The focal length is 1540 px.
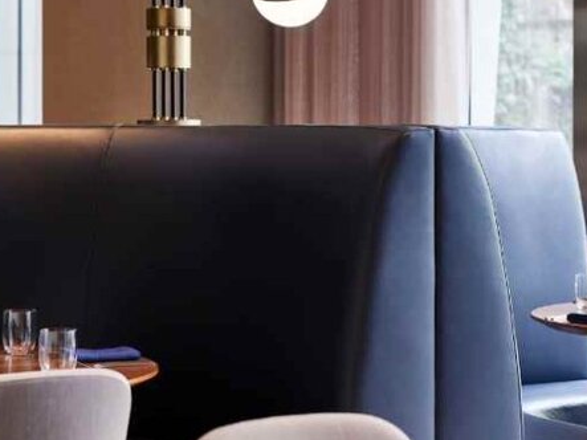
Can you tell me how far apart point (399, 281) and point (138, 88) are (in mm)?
3376

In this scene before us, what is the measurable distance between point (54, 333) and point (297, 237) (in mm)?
796

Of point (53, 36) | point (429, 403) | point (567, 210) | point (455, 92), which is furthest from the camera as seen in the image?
point (53, 36)

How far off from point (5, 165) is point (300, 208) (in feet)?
3.59

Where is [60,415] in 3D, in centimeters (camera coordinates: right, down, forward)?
(-41, 34, 275)

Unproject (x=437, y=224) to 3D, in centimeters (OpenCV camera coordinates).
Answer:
(36, 1, 378)

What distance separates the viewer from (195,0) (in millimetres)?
6753

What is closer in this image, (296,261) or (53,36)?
(296,261)

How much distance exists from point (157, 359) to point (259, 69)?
294 centimetres

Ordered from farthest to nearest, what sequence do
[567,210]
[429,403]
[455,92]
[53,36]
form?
[53,36] > [455,92] > [567,210] > [429,403]

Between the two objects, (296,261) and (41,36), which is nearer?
(296,261)

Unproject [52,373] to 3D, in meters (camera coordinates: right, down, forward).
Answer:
(-0.42, 0.27, 2.73)

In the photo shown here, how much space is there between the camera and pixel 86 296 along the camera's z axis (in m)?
4.42

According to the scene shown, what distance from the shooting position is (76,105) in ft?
23.9

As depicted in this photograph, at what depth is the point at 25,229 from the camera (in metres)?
4.54

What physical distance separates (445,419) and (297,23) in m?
1.63

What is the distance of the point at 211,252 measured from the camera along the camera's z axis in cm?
414

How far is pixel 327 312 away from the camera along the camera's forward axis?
3.81 meters

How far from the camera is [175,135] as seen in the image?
4.33 meters

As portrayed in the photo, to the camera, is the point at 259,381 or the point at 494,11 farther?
the point at 494,11

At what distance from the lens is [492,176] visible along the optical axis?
4754 millimetres

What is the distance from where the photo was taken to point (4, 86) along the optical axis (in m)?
9.13

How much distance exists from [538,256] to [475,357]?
4.00 ft
